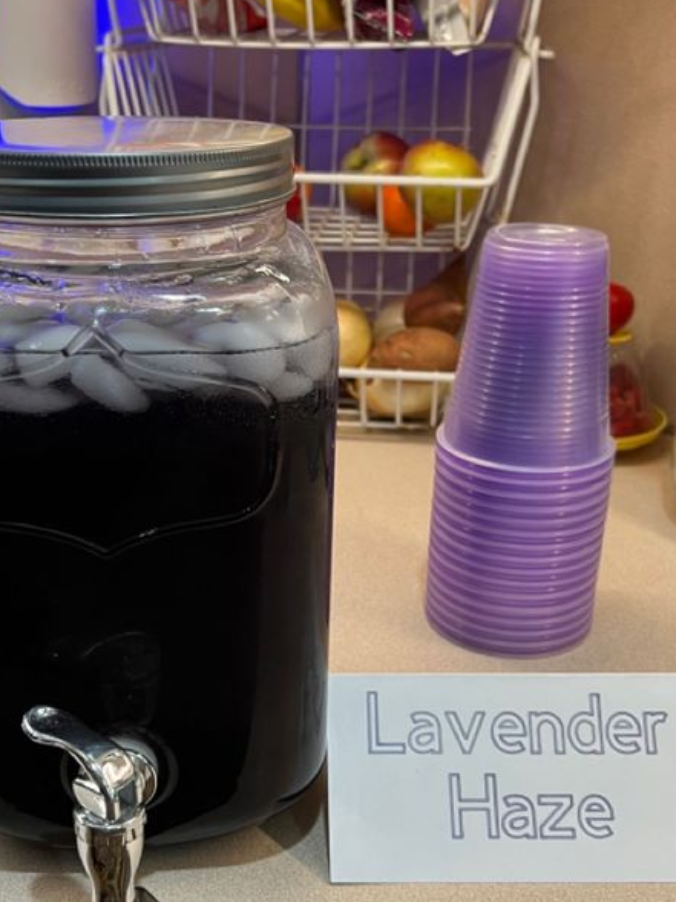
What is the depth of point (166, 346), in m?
0.434
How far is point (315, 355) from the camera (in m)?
0.475
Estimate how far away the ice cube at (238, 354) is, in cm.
44.6
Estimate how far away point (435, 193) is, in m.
0.963
